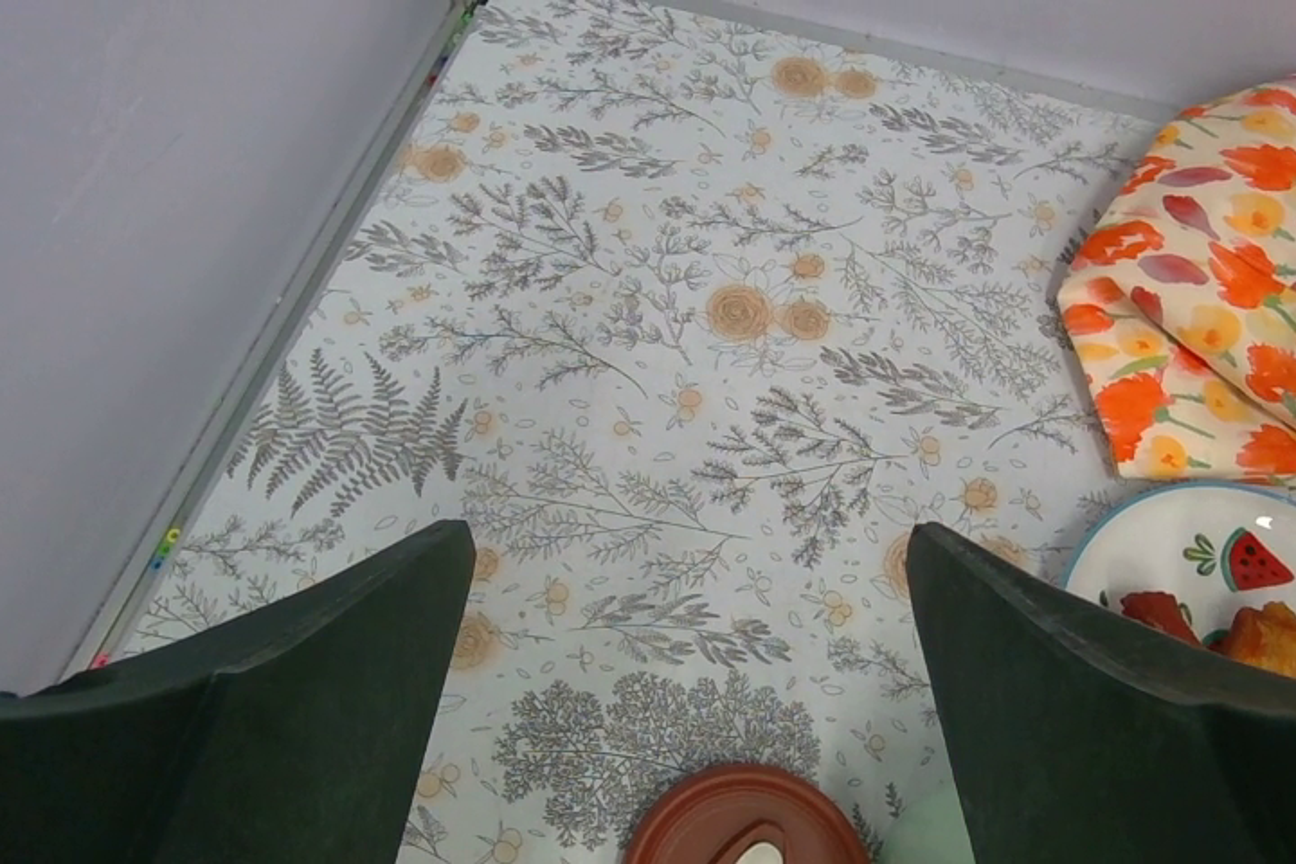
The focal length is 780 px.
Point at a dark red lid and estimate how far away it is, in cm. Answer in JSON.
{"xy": [744, 805], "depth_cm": 34.8}
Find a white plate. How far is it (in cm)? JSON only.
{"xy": [1151, 549], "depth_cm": 41.0}
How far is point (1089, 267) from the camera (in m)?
0.457
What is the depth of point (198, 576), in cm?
39.5
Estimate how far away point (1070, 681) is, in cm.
8.7
